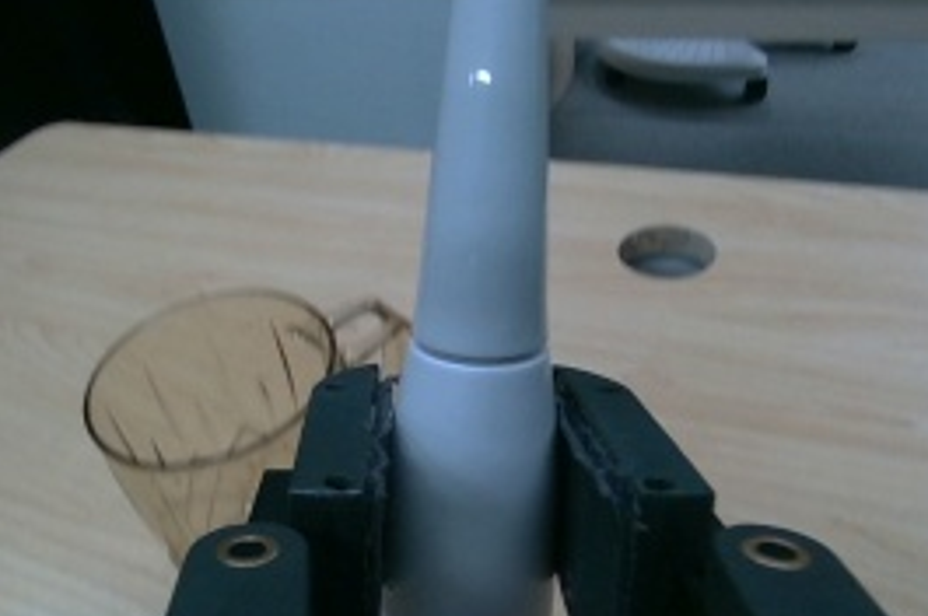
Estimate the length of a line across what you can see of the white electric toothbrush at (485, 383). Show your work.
Actual span ≈ 1.7 cm
Edge pixels: (405, 377), (552, 388)
Apparent span = √((552 - 405)² + (388 - 377)²) = 147 px
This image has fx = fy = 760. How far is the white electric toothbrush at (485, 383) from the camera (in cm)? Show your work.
Depth = focal length · actual span / apparent span = 760 · 1.7 / 147 = 8.8 cm
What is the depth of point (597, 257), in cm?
40.7
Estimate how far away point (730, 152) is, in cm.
154.7
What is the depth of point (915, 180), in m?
1.380
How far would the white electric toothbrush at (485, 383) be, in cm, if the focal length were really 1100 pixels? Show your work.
Depth = focal length · actual span / apparent span = 1100 · 1.7 / 147 = 12.7 cm
